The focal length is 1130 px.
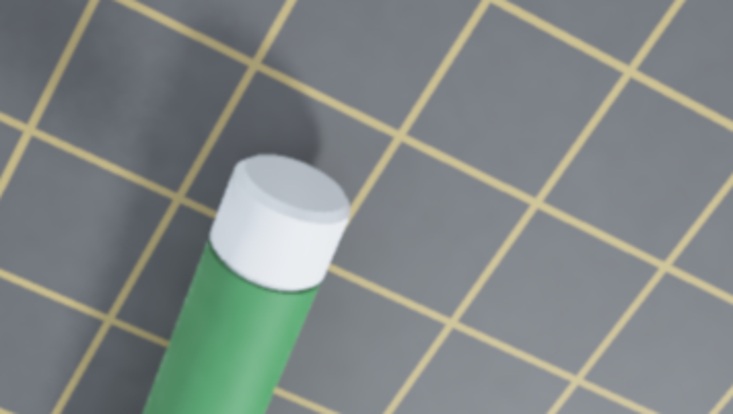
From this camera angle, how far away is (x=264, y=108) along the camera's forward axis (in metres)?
0.14

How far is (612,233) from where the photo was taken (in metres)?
0.15

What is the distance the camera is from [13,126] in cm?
13.7

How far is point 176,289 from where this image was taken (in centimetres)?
15.1

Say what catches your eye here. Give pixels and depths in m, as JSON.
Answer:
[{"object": "marker", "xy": [215, 380], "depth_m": 0.141}]

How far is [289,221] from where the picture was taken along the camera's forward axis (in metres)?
0.13
